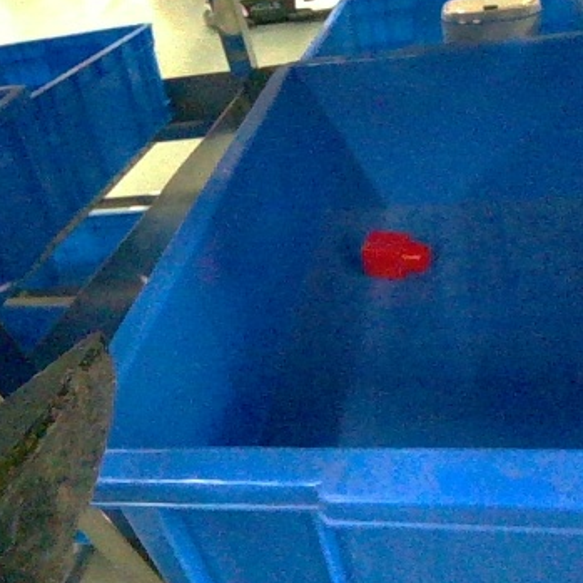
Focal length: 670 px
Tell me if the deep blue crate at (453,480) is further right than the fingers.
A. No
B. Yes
B
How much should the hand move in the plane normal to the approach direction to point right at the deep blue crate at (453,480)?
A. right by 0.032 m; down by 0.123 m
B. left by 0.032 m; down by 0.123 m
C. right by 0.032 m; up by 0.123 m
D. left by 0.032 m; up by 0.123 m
A
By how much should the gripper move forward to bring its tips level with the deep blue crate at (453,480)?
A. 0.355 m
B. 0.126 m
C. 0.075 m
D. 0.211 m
C
